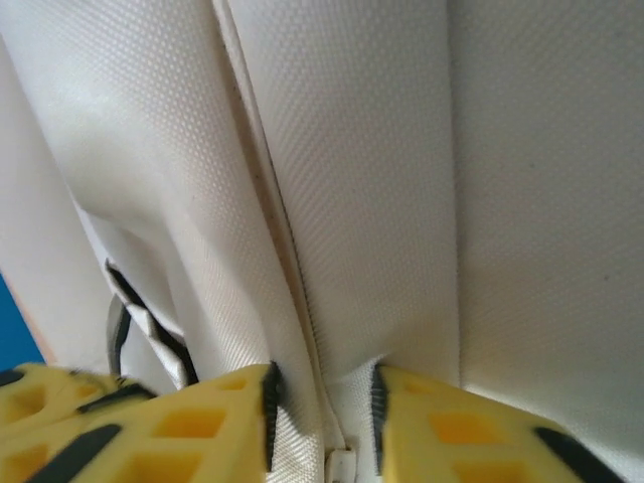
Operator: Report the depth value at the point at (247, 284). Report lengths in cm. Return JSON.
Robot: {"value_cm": 9.7}
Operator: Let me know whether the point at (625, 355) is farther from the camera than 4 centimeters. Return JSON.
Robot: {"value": true}
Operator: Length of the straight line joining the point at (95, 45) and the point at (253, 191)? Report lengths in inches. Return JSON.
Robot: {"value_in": 1.8}
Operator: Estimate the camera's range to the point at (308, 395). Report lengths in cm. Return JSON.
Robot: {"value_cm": 9.6}
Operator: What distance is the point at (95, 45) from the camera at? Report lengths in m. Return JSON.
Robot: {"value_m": 0.083}
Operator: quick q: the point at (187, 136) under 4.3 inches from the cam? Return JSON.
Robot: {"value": true}
